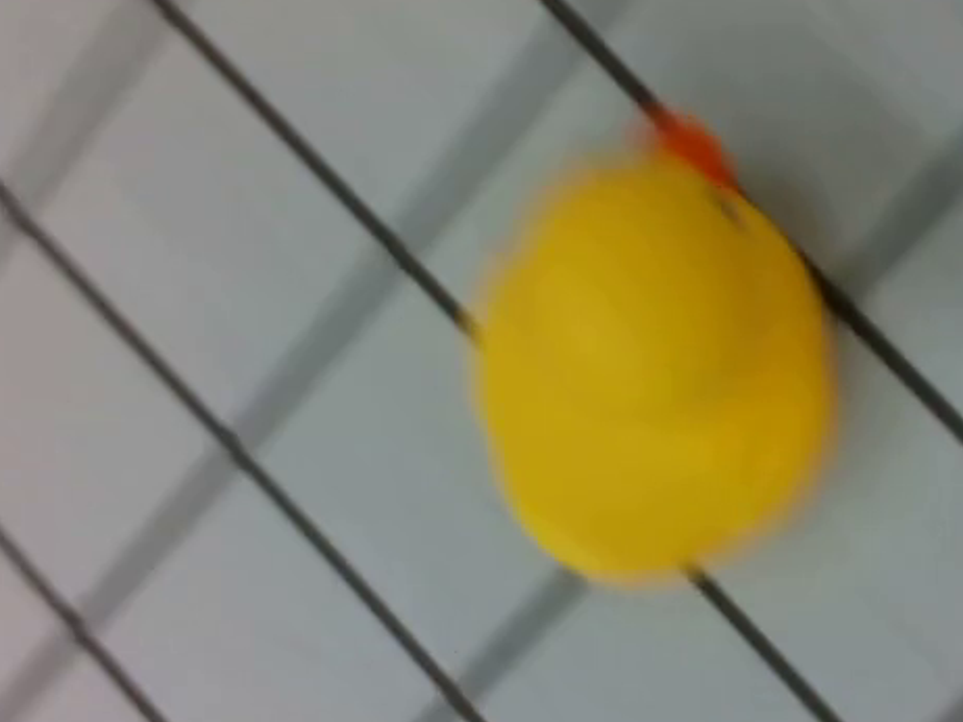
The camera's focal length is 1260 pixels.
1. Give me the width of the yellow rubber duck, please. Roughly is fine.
Approx. 48 mm
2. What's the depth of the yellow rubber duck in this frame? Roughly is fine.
Approx. 140 mm
